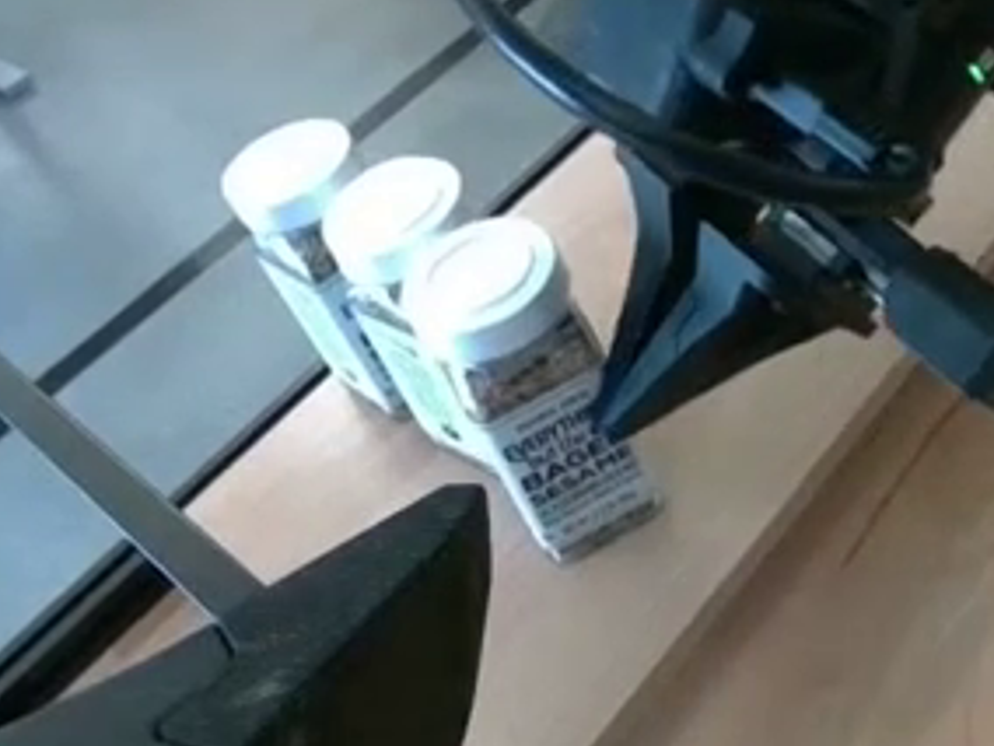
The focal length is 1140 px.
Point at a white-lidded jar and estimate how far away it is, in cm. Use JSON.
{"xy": [509, 341], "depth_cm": 29.8}
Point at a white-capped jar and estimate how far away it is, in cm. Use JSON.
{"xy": [390, 211], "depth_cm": 33.7}
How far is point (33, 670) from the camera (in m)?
0.428
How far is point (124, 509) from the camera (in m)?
0.233
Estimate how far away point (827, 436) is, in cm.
37.5
